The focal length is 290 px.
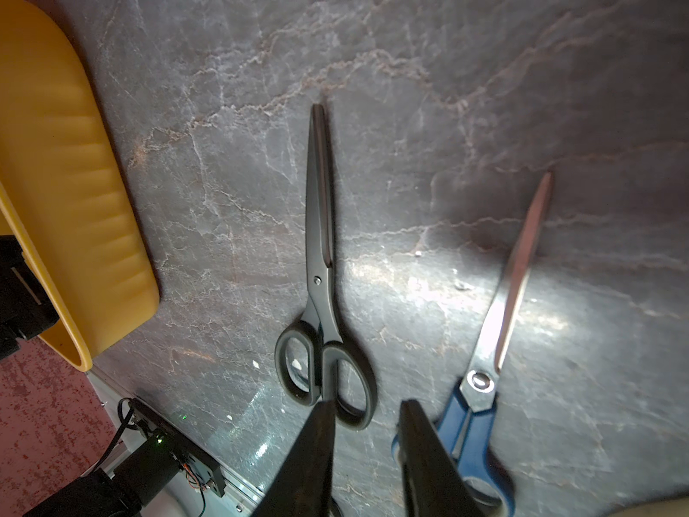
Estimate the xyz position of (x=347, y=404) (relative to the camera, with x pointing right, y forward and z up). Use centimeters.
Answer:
(0.3, 19.3, -9.0)

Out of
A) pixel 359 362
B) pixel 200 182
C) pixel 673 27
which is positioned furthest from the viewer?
pixel 200 182

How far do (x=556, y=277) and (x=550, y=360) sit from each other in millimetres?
35

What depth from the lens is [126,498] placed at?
0.383 meters

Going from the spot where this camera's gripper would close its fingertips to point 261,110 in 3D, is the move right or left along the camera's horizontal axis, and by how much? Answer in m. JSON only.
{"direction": "left", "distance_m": 0.044}

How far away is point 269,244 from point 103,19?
0.484 ft

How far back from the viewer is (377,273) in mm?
137

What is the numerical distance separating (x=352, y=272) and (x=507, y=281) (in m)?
0.070

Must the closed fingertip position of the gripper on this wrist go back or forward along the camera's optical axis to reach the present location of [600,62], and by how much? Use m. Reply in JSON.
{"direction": "back", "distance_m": 0.024}

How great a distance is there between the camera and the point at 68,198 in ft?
0.632

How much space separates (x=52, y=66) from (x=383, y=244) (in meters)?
0.215

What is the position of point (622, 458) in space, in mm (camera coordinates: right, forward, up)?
(111, 110, -74)

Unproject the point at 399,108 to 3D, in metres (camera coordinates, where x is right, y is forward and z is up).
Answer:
(0.020, 0.103, 0.050)

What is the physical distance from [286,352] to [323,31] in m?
0.173

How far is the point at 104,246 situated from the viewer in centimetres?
21.9

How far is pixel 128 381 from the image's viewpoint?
18.29 inches

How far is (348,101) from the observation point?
0.367ft

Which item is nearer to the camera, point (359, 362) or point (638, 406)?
point (638, 406)

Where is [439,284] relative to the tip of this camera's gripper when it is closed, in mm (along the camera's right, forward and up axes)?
(34, 27, 39)

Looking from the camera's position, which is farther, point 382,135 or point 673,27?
point 382,135

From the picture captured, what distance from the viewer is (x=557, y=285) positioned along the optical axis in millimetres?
98

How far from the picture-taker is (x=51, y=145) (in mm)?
180

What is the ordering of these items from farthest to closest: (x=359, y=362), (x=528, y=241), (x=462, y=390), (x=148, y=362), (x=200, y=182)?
(x=148, y=362) > (x=200, y=182) > (x=359, y=362) > (x=462, y=390) > (x=528, y=241)

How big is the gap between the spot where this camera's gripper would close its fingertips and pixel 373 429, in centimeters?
10.9

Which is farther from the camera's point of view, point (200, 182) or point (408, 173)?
point (200, 182)

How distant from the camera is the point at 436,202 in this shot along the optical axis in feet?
0.357

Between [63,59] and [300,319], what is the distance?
20.1 centimetres
